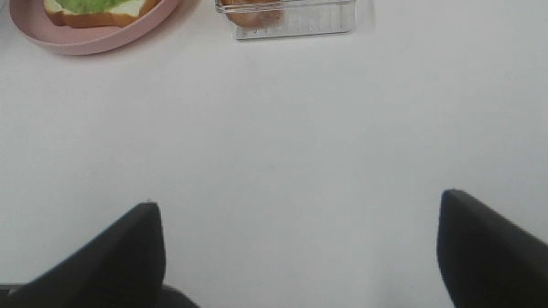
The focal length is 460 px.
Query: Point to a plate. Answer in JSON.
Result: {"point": [95, 39]}
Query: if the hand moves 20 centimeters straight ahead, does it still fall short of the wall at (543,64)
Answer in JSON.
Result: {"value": null}
